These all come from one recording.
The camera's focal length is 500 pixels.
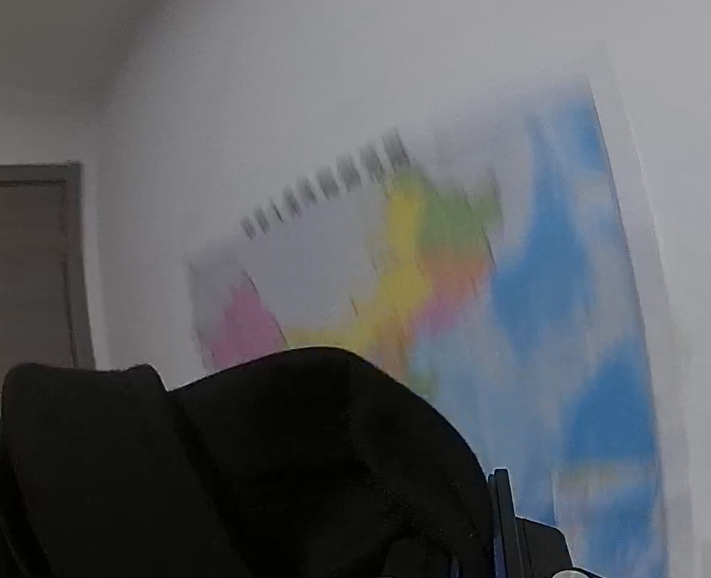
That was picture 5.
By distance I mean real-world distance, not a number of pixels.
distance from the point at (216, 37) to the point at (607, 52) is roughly 33.1 in
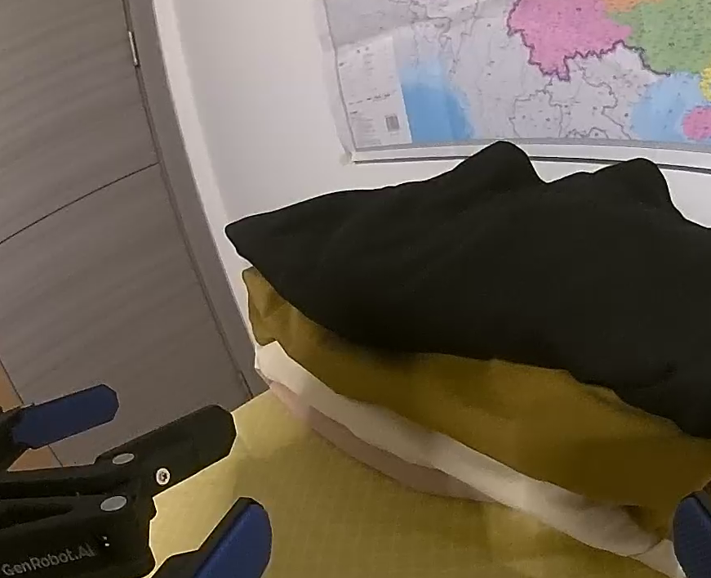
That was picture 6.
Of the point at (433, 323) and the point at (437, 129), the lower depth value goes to the point at (433, 323).
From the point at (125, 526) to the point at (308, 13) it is 30.3 in.
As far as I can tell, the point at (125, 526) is 4.1 in from the camera.
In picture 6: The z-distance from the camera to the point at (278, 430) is 16.3 in.
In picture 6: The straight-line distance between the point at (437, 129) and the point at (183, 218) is 39.9 in.
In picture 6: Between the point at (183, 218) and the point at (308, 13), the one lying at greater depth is the point at (183, 218).
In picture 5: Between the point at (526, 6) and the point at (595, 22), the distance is 3.6 in.
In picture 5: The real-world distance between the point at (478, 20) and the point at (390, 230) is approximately 11.6 in.
